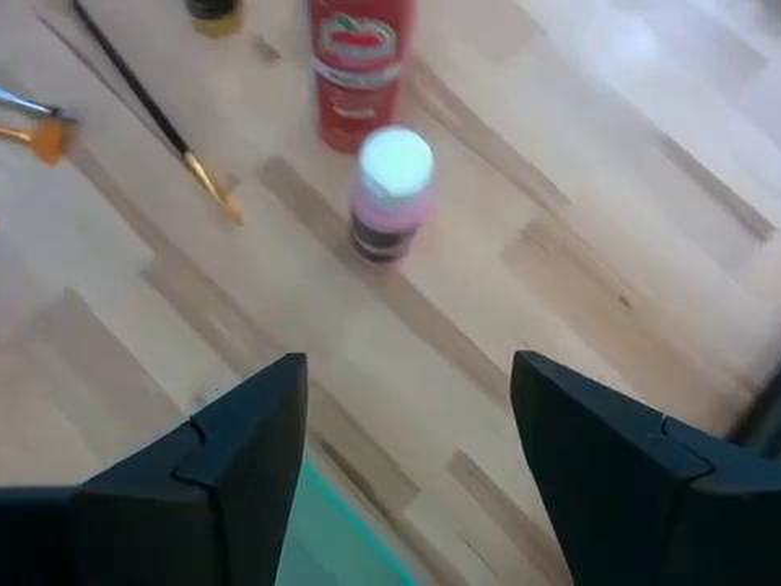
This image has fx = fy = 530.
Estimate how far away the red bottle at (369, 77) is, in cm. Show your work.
True size ≈ 3.9 cm
Edges: (314, 77), (401, 77)
Size in the image = 401 − 314 = 87 px
Depth = focal length × true size ÷ size in the image = 530 × 3.9 ÷ 87 = 23.8 cm
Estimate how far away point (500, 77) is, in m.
0.318
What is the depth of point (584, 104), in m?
0.316
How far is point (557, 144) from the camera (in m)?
0.310
